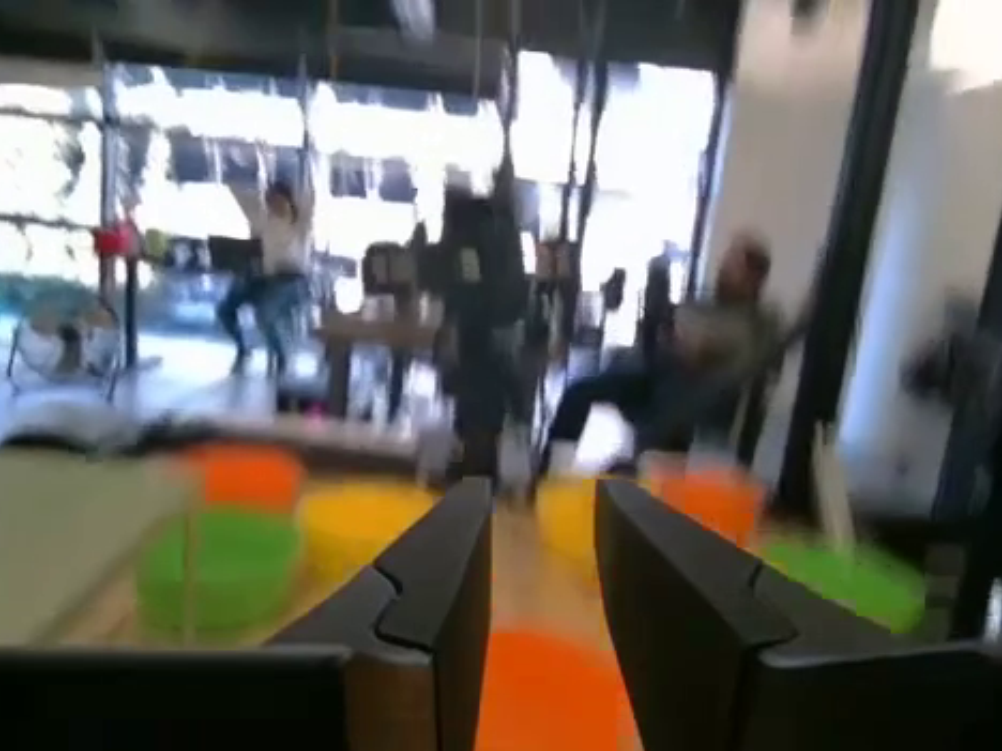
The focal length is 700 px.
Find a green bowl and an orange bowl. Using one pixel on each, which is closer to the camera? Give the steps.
Green bowl: pixel (861, 578), depth: about 58.5 cm
Orange bowl: pixel (249, 473), depth: about 66.6 cm
Comparison: 58.5 < 66.6
Closer to the camera: green bowl
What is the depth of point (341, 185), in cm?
390.9
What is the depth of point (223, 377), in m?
4.10
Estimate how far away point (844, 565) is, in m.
0.60
